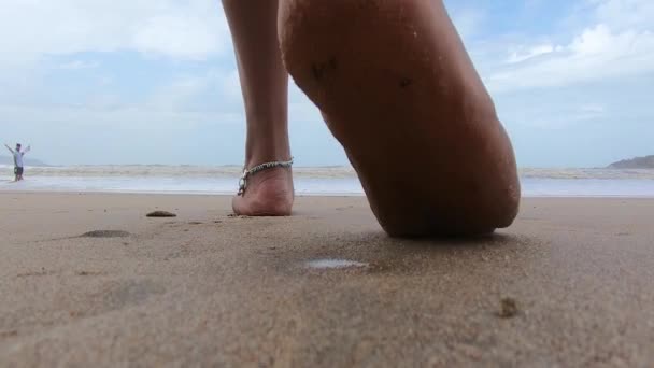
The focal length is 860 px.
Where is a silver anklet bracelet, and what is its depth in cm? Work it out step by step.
Position in the image: (257, 170)
Edges: (239, 183), (292, 157)
Size in pixels = √((292 - 239)² + (183 - 157)²) = 59 px
Real size ≈ 7.0 cm
Depth = focal length · real size / size in pixels = 860 · 7.0 / 59 = 102.0 cm
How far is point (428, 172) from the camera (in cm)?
61.4
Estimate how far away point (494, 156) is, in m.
0.62
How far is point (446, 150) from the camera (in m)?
0.60
